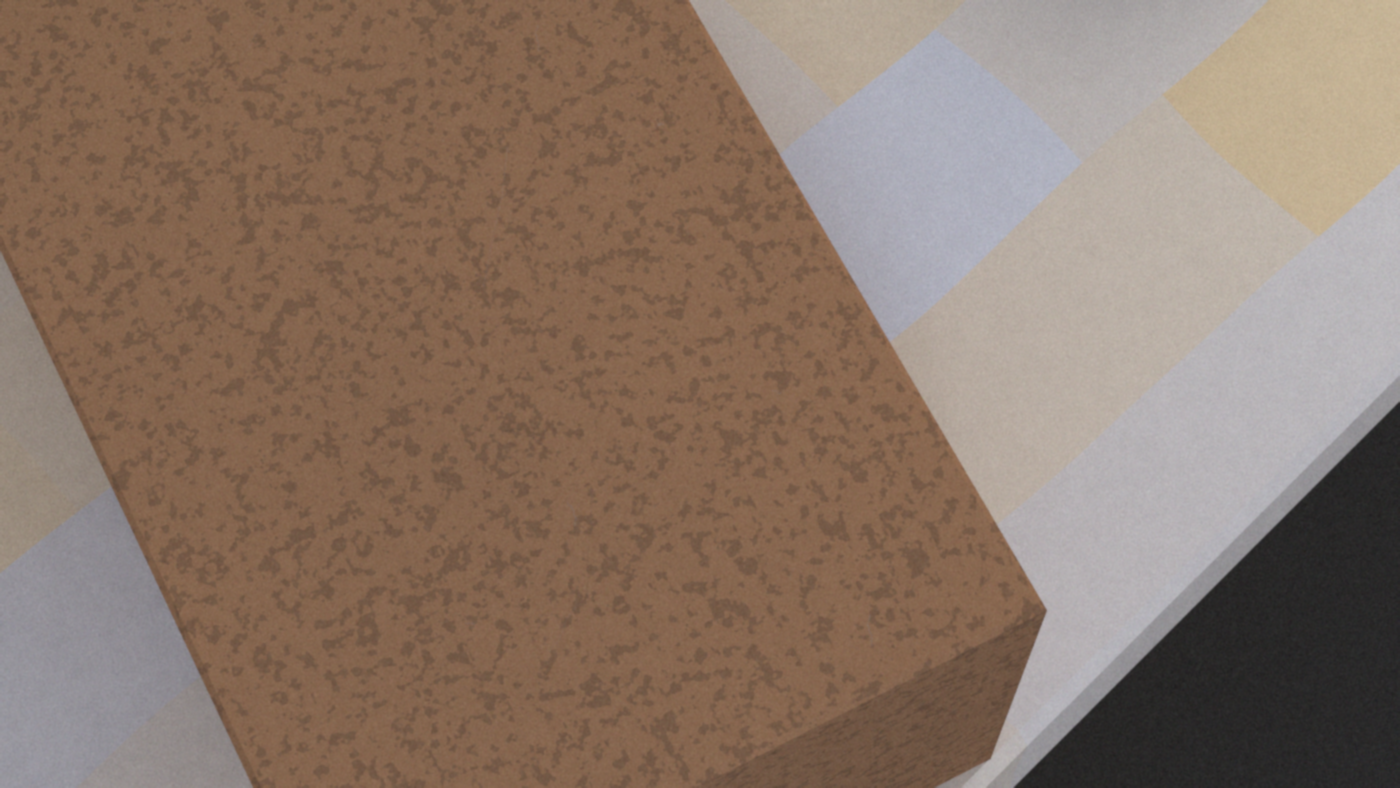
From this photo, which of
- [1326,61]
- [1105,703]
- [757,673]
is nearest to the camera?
[757,673]

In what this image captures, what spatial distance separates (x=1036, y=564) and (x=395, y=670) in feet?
0.348

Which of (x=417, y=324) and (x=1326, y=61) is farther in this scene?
(x=1326, y=61)

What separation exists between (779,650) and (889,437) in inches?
1.08

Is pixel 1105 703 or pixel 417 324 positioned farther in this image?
pixel 1105 703

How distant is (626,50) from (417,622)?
0.239 feet

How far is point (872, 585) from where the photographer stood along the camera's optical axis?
31.5cm

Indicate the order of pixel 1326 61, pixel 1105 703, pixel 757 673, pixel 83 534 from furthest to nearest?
pixel 1105 703 → pixel 1326 61 → pixel 83 534 → pixel 757 673

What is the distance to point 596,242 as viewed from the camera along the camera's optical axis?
0.330m

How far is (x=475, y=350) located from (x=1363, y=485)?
0.783 metres

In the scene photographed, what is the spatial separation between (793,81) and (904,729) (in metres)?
0.114

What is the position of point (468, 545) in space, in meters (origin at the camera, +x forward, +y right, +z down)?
(0.317, -0.025, 0.016)

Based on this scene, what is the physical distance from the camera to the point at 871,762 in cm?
33.9

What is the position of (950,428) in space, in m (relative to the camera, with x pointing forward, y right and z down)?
(0.391, 0.034, 0.005)

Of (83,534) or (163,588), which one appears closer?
(163,588)

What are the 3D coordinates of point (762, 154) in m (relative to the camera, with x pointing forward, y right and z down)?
(0.334, 0.007, -0.027)

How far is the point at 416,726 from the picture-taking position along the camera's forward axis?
30.9 centimetres

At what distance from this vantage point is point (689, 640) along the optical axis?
313 millimetres

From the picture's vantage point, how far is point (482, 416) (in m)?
0.322

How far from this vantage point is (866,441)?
1.054 ft

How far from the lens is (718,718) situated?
0.309 m

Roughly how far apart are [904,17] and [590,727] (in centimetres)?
14.4

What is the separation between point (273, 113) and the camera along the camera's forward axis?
0.336m
